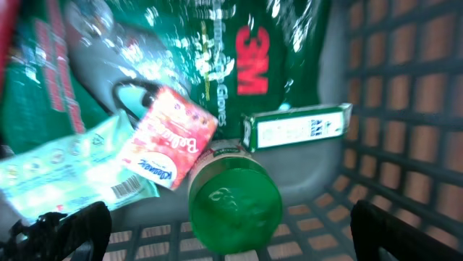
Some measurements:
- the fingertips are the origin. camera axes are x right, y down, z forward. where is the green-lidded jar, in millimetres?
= [9, 27, 46]
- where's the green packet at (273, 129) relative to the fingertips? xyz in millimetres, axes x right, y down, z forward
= [36, -35, 109]
